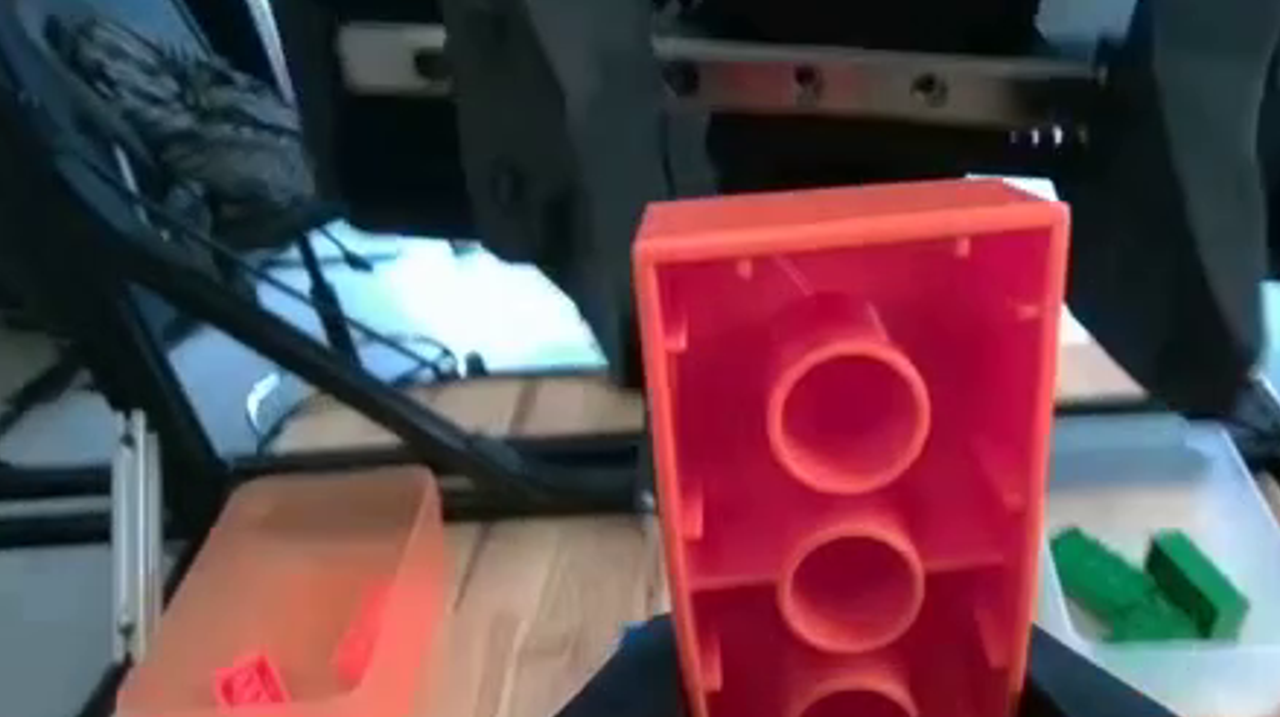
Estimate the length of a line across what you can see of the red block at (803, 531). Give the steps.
Actual span ≈ 3.2 cm
Edges: (666, 539), (1039, 518)
Span in pixels = √((1039 - 666)² + (539 - 518)²) = 374 px
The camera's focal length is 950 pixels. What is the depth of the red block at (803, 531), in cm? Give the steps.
Depth = focal length × actual span / span in pixels = 950 × 3.2 / 374 = 8.1 cm
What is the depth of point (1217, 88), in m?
0.126
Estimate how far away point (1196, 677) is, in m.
0.460
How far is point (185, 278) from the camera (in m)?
0.535
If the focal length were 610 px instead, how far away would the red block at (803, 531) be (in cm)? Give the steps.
Depth = focal length × actual span / span in pixels = 610 × 3.2 / 374 = 5.2 cm
